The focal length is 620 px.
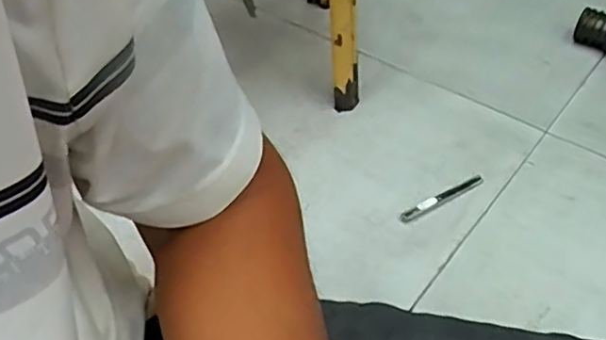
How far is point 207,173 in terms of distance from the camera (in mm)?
294

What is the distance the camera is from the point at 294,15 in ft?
3.356

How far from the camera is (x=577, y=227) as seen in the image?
0.685m

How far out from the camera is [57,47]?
0.219 m

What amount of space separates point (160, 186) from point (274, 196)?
0.070 m

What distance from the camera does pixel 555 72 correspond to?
93.9 centimetres

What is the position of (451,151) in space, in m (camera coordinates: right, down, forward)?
(0.185, -0.023, 0.768)

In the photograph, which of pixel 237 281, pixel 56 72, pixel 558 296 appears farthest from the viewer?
pixel 558 296

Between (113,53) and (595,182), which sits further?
(595,182)

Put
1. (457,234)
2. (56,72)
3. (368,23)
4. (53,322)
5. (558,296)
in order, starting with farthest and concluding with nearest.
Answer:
(368,23) → (457,234) → (558,296) → (53,322) → (56,72)

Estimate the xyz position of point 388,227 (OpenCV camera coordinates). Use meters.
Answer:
(0.096, 0.065, 0.696)

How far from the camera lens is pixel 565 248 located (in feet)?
2.197

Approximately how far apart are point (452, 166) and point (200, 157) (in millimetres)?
521

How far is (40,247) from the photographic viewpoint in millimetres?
230

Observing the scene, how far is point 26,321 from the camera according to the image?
244 millimetres

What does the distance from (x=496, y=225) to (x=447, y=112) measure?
0.607ft

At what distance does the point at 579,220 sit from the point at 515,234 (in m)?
0.074

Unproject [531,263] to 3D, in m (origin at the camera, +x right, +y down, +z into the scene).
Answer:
(0.245, 0.100, 0.667)

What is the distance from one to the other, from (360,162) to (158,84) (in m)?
0.563

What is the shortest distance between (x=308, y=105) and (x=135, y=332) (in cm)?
54.8

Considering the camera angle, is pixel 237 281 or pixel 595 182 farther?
pixel 595 182

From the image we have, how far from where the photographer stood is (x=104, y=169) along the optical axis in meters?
0.264

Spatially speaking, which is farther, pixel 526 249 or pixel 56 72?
pixel 526 249
